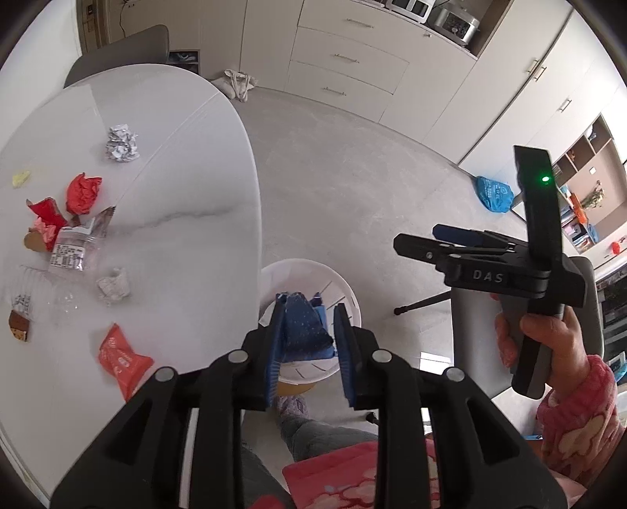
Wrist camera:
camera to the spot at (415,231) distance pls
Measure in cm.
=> ~132.7 centimeters
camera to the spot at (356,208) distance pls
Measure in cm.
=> ~128.7 centimeters
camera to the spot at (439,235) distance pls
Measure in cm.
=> ~24.6 centimeters
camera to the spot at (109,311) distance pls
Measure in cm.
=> ~18.9 centimeters
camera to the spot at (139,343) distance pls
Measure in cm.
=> ~18.7 centimeters
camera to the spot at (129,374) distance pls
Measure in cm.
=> ~15.1 centimeters
